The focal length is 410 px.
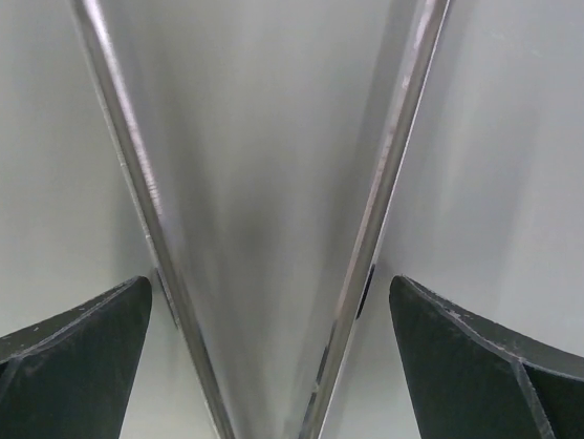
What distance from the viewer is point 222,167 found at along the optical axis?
14.7cm

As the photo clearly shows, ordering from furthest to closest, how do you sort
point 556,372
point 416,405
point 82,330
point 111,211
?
1. point 111,211
2. point 416,405
3. point 82,330
4. point 556,372

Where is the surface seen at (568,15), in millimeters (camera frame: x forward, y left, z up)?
(147, -97, 71)

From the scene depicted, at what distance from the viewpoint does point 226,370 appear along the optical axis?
15.8 centimetres

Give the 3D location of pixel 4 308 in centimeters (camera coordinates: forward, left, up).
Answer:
(15.0, 10.9, -3.4)

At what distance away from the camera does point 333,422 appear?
16.4 cm

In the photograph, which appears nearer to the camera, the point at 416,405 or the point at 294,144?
the point at 416,405

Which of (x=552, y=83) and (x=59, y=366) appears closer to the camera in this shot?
(x=59, y=366)

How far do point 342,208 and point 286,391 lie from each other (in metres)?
0.075

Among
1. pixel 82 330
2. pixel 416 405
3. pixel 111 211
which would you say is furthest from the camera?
pixel 111 211

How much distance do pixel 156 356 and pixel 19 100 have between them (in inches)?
4.14

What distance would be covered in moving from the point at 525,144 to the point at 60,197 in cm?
17.1

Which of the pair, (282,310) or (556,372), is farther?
(282,310)

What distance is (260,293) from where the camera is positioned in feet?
0.507

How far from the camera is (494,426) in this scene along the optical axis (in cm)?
8.0

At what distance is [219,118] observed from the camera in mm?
145

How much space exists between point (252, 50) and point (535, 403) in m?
0.128

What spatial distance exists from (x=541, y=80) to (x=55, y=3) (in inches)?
6.75

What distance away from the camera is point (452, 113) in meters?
0.149

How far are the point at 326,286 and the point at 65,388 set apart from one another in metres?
0.094

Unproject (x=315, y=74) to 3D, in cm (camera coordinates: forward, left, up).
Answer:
(14.5, -0.8, 5.1)

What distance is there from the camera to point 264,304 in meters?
0.155

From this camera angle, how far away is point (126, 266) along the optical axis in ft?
0.494
